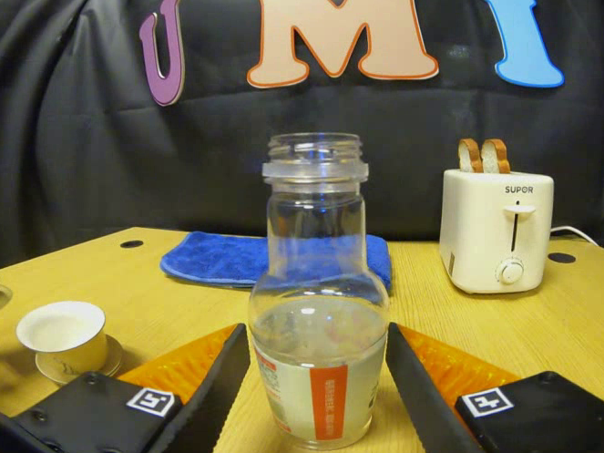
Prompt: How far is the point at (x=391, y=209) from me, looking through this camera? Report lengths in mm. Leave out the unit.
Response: 510

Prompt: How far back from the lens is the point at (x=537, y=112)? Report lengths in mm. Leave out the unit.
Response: 352

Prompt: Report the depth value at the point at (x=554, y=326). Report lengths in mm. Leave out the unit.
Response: 190

